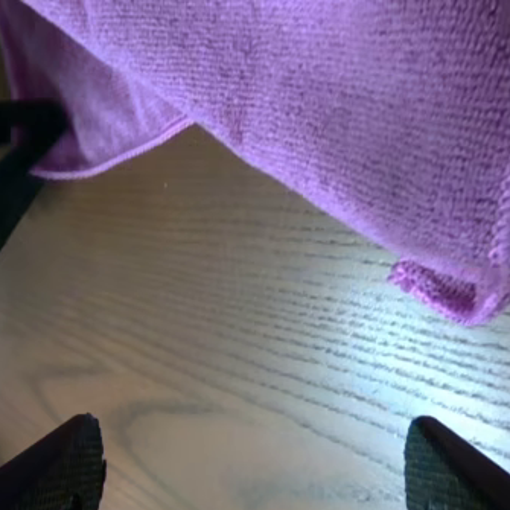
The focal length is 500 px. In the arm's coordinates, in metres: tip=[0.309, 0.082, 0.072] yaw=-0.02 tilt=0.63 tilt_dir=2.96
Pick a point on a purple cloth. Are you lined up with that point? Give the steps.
Purple cloth: pixel (367, 96)
Where the gripper would land if lowered vertically: (404, 311)
Error right in the picture ≈ -0.009 m
Error up in the picture ≈ 0.065 m
Picture right, in the arm's axes = (cos(yaw), sin(yaw)) = (cos(-0.02), sin(-0.02)) = (1.000, -0.020)
Picture up, in the arm's axes = (-sin(yaw), cos(yaw)) = (0.020, 1.000)
Move = error right * picture right + error up * picture up = -0.009 * (1.000, -0.020) + 0.065 * (0.020, 1.000) = (-0.008, 0.065) m
Goal = tip + move = (0.309, 0.082) + (-0.008, 0.065) = (0.301, 0.147) m
Length of the move = sqrt((-0.008)^2 + 0.065^2) = 0.065 m
Lined up (within 0.02 m)? 0.065 >= 0.02, so no
